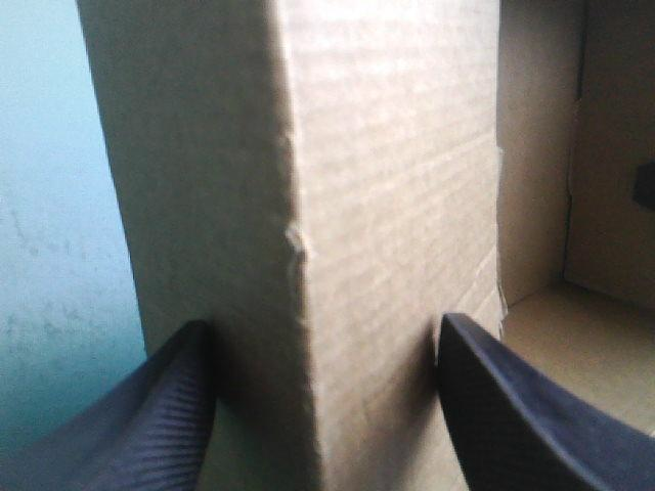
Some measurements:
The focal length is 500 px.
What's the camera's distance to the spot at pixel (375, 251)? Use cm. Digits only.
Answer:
9.9
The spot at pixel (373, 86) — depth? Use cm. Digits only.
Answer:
9.3
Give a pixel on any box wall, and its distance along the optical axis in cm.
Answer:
(389, 183), 10.1 cm
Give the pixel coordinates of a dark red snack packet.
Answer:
Not found
